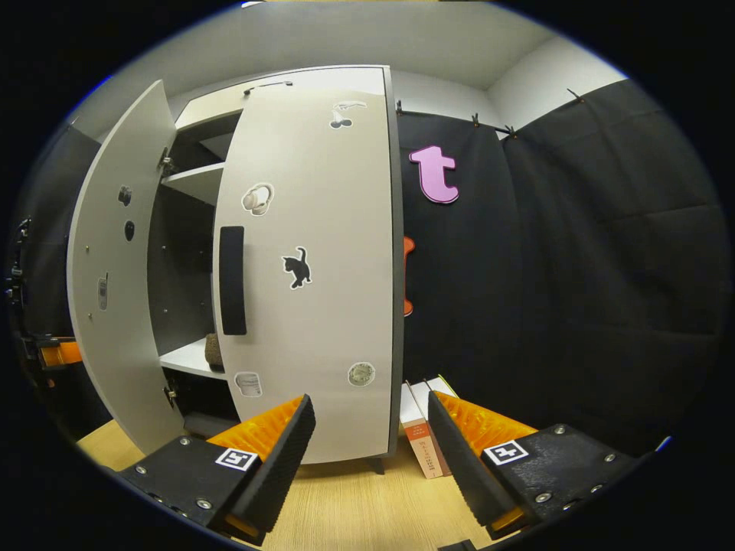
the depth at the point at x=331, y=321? 13.5in
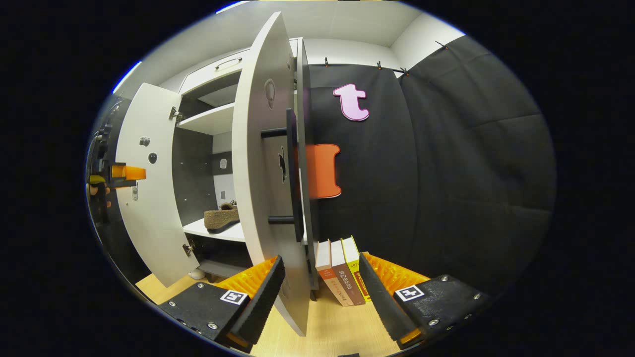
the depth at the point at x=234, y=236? 16.6in
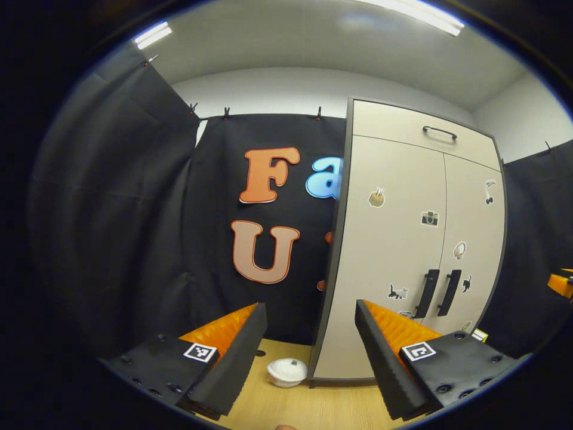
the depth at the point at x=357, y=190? 12.8in
